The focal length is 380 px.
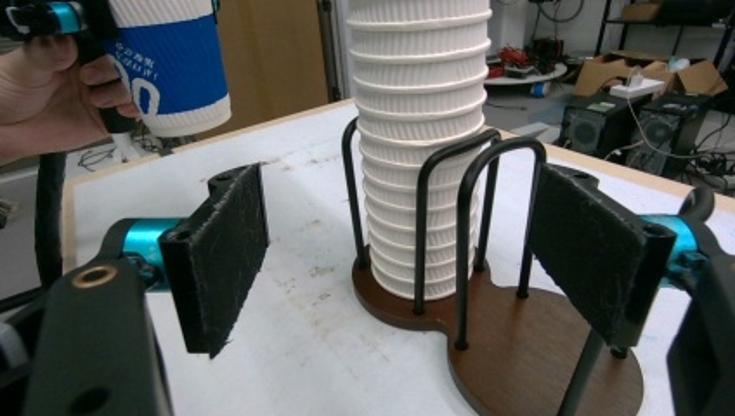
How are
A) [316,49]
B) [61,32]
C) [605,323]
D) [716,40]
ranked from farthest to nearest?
[716,40]
[316,49]
[61,32]
[605,323]

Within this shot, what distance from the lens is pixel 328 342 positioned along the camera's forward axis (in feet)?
0.844

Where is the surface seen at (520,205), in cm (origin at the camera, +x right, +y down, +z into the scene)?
(15.6, -0.2, 38.1)

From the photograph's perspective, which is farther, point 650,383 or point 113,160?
point 113,160

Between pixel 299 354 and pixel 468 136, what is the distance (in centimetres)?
17.7

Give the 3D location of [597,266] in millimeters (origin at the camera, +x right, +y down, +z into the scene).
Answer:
(52, 13, 84)

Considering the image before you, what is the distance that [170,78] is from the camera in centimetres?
23.1

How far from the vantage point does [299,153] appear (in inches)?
21.25

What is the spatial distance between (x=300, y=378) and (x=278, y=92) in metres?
1.955

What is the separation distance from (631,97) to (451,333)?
5.542ft

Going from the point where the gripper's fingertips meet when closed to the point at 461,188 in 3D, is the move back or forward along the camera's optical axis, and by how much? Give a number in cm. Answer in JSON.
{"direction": "forward", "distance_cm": 6.4}

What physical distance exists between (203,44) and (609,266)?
247mm

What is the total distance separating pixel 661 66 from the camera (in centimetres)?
212.0

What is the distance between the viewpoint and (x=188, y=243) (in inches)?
2.69

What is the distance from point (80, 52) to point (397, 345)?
0.975 ft

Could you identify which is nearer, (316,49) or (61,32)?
(61,32)

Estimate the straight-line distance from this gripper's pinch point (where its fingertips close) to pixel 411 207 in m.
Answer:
0.118

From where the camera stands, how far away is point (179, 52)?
22.6cm

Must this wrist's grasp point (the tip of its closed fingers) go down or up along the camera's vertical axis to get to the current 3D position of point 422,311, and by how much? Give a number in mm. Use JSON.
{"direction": "down", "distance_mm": 64}

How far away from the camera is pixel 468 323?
0.248 m

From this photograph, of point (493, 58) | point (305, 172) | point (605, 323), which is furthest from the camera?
point (493, 58)

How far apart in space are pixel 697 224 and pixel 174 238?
0.363 ft

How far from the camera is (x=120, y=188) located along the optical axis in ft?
1.609

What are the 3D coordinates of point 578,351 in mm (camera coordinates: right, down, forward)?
(126, 86, 224)

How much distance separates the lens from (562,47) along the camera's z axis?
3065 mm

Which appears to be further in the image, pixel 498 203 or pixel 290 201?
pixel 290 201

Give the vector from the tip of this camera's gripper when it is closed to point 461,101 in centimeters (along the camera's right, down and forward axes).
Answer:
(4.1, -6.3, 8.7)
